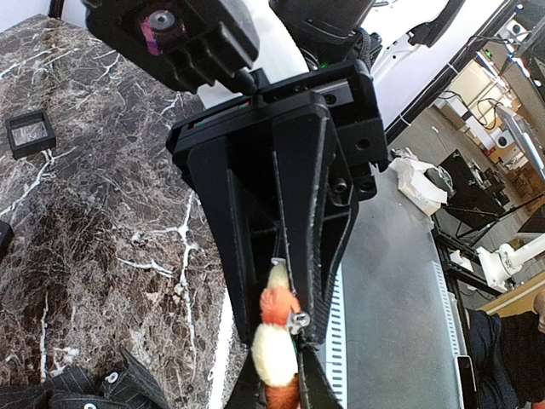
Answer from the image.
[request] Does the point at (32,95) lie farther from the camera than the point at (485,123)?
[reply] nope
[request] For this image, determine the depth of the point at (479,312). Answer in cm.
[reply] 73.2 centimetres
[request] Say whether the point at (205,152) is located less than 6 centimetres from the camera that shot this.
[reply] nope
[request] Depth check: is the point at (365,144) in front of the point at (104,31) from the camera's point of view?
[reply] nope
